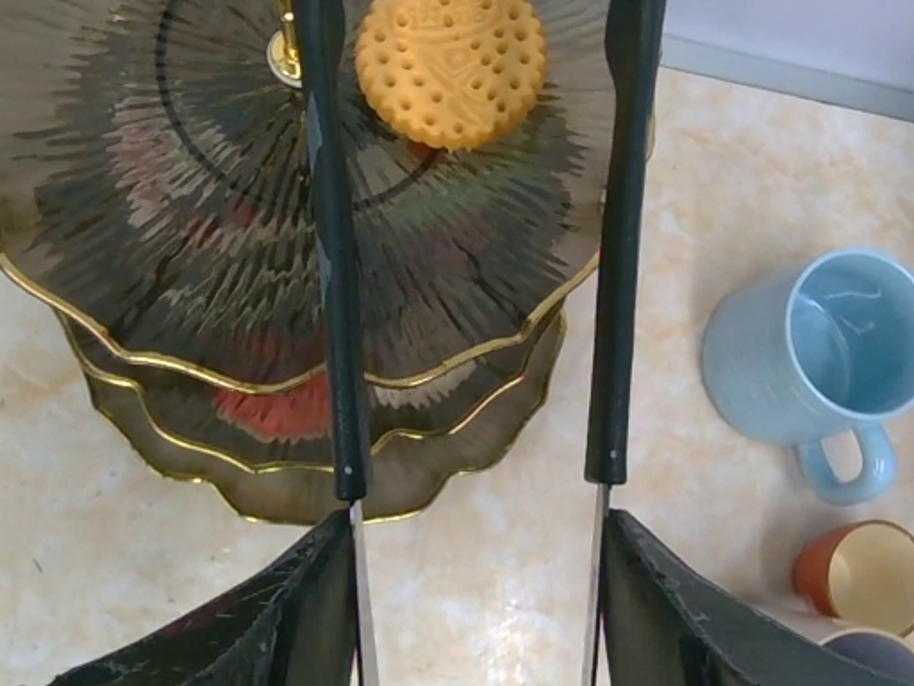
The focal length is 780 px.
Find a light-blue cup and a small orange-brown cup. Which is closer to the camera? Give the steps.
Light-blue cup: at (822, 340), depth: about 46.0 cm
Small orange-brown cup: at (863, 579), depth: about 41.2 cm
Comparison: 41.2 < 46.0
Closer: small orange-brown cup
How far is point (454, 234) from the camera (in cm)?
19.3
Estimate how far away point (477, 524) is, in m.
0.43
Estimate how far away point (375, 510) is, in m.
0.38
